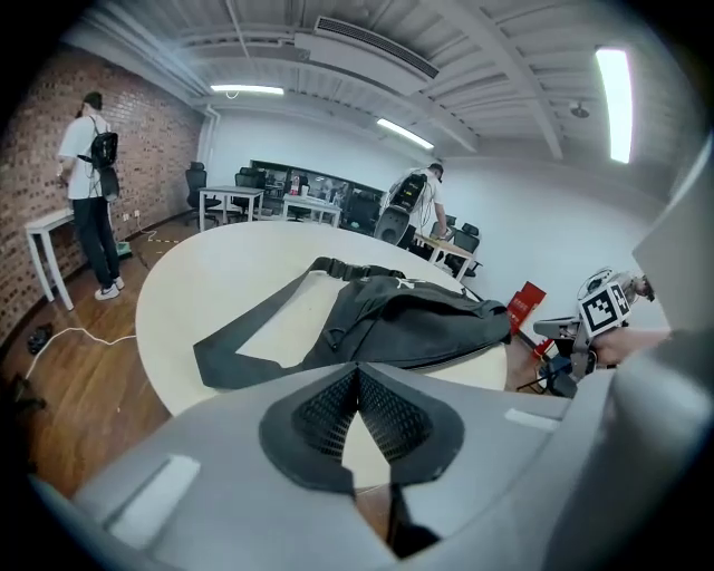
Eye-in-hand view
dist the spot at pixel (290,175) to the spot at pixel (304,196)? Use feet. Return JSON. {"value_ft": 7.6}
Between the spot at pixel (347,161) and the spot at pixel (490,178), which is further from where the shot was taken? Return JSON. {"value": "spot at pixel (347,161)"}
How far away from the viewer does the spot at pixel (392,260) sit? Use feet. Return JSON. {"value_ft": 2.2}
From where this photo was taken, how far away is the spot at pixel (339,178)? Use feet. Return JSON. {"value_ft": 13.2}
